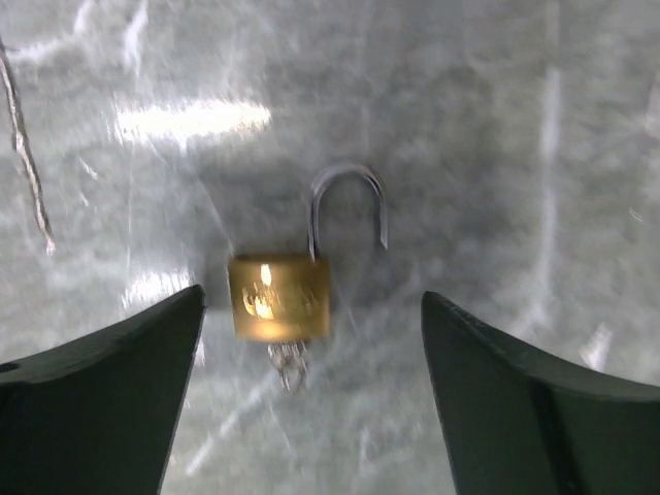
Q1. Determine the left-right offset of the brass padlock from the fingertips.
A1. 1.1 cm to the left.

